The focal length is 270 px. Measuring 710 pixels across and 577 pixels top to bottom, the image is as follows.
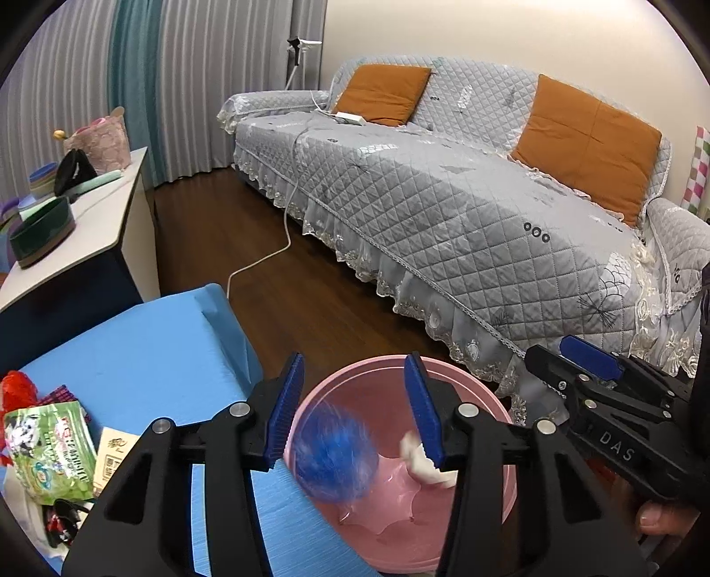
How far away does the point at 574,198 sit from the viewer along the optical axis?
553 mm

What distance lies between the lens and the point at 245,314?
731 millimetres

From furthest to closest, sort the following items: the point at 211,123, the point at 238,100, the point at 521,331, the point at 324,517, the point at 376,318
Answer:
the point at 211,123
the point at 238,100
the point at 376,318
the point at 521,331
the point at 324,517

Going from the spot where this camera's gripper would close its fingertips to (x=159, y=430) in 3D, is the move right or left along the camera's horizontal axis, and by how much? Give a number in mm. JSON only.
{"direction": "left", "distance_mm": 60}

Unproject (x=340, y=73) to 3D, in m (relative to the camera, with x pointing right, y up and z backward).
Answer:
(-0.100, 1.434, -1.399)

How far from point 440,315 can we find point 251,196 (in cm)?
125.5

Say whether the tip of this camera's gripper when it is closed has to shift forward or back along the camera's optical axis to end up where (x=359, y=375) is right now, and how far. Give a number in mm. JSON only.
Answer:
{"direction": "forward", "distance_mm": 177}

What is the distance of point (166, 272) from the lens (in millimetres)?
844

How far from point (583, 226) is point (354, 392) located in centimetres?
50.9

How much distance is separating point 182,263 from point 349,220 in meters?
0.676

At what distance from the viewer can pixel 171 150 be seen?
1.466 metres

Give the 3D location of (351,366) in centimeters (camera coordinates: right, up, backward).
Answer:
(-0.4, -8.7, -29.9)

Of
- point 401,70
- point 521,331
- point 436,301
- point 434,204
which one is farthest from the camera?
point 401,70

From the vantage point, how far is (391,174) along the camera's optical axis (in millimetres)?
551

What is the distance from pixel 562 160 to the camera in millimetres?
609

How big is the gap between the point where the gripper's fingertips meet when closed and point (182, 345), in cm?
22.9

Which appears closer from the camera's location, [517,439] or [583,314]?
[517,439]

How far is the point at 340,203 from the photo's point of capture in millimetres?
725

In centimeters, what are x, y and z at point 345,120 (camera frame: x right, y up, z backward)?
(-4.8, 76.4, -107.3)

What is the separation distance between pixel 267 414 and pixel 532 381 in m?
0.525

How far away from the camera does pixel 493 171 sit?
0.554 m

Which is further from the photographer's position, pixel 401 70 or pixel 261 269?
pixel 401 70

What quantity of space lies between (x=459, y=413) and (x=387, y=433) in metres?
0.359

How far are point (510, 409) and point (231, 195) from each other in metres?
1.623

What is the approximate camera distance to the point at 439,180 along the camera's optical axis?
1.550 feet

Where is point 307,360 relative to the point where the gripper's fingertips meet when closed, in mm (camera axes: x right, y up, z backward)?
(-116, -136, -504)

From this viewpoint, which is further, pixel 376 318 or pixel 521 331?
pixel 376 318
